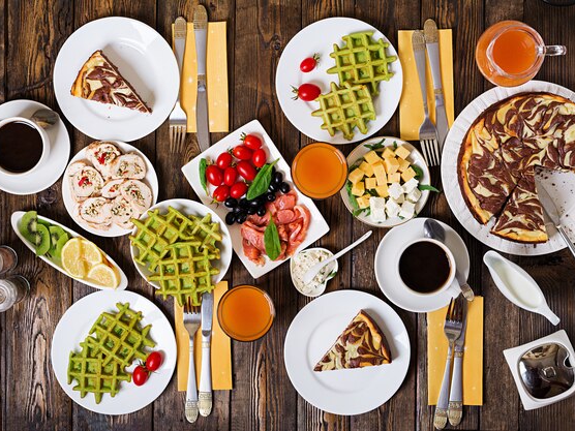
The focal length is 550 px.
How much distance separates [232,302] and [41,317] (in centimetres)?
86

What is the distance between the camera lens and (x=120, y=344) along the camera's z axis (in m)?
2.24

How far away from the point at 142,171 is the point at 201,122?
0.31 meters

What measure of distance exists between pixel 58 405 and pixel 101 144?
1.13 metres

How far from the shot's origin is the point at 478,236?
224cm

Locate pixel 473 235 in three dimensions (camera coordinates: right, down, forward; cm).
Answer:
(75, 8, 224)

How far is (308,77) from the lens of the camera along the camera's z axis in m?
2.28

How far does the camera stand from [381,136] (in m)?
2.27

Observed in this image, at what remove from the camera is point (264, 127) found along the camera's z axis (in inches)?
91.9

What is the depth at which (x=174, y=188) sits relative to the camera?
2.32 meters

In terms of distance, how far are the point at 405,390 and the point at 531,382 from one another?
1.59 feet

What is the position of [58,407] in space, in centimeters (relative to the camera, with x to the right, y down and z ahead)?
(-98, 82, 235)

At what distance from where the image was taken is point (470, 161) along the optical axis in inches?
86.2

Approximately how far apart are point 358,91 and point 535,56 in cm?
69

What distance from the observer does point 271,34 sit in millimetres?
2325

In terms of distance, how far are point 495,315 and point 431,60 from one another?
1085mm

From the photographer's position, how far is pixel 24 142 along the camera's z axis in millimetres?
2203

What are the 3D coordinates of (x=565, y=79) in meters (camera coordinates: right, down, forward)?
(1.15, -0.57, 2.32)
